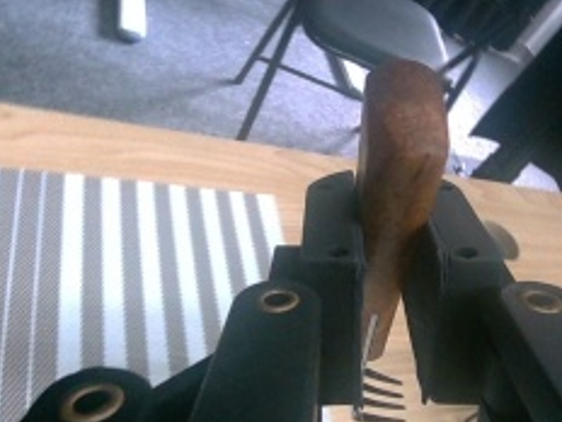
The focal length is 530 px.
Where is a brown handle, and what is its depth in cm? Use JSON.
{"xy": [403, 149], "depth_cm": 7.7}
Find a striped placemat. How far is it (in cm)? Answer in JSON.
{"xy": [6, 277], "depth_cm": 28.3}
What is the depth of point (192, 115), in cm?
134.9
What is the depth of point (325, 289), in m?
0.08
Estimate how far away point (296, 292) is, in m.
0.07
